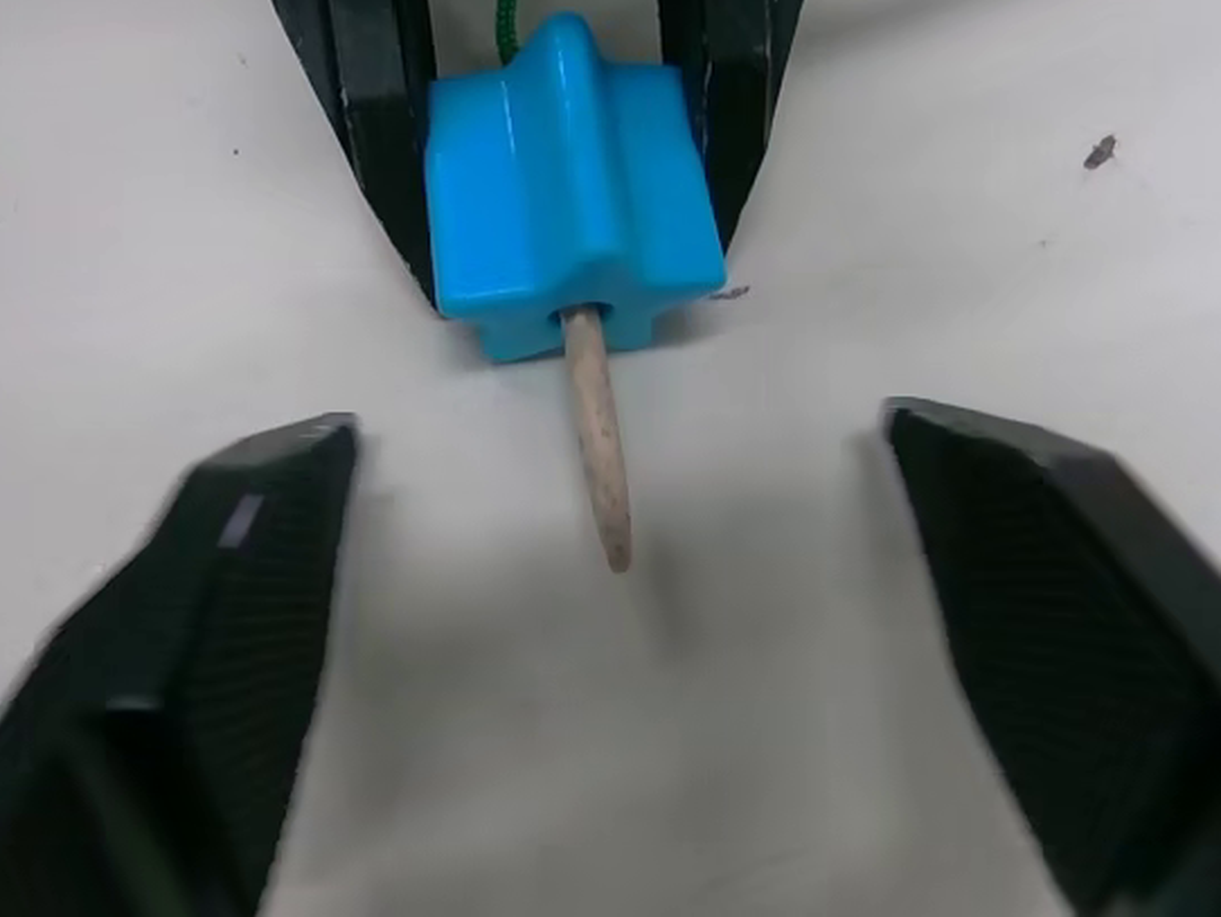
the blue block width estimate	3.1 cm
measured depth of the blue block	9.3 cm
